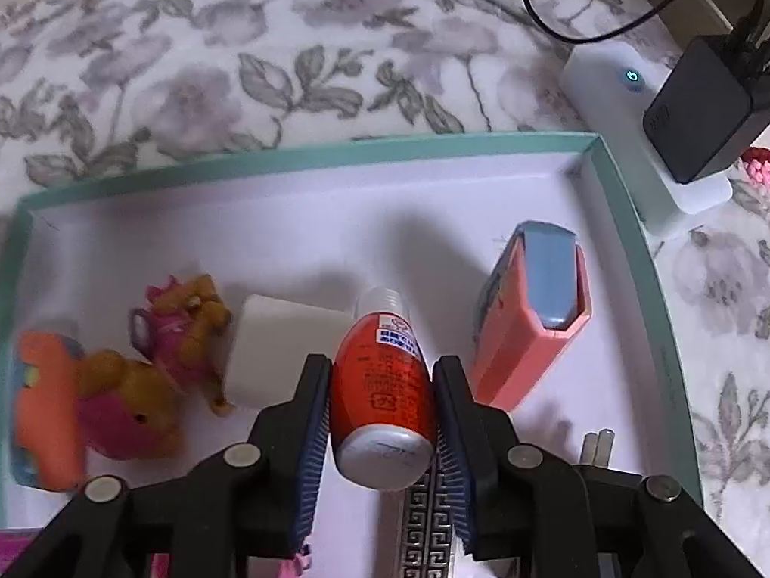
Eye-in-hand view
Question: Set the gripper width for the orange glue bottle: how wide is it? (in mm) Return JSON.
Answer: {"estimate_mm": 25}

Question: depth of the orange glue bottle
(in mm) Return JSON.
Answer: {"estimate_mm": 101}

